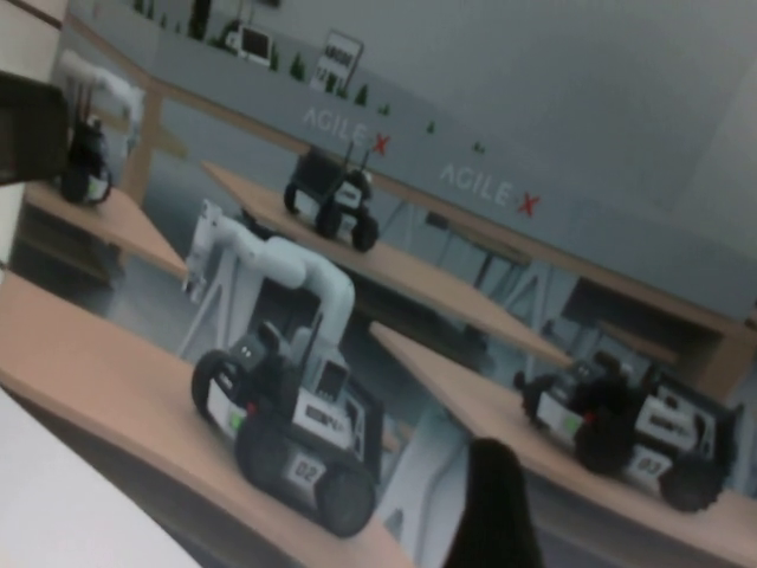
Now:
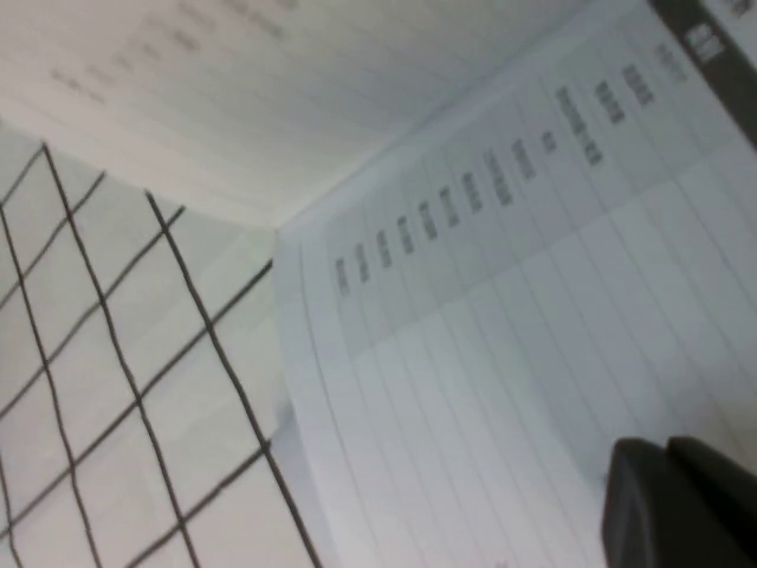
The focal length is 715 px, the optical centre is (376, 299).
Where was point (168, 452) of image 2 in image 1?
out of view
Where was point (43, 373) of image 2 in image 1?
out of view
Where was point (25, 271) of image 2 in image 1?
out of view
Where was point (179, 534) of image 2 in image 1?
out of view
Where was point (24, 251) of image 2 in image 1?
out of view
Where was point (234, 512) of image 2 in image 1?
out of view
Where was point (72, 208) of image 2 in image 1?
out of view
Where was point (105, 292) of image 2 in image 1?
out of view
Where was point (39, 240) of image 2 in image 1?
out of view
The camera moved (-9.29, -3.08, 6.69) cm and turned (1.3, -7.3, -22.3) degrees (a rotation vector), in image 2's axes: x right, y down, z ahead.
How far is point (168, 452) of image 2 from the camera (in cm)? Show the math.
Same point in image 1: out of view, so can't triangulate
Depth by eye ~ 23.7 cm
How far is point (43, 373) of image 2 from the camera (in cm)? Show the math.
Same point in image 1: out of view, so can't triangulate
Depth by eye ~ 29.1 cm
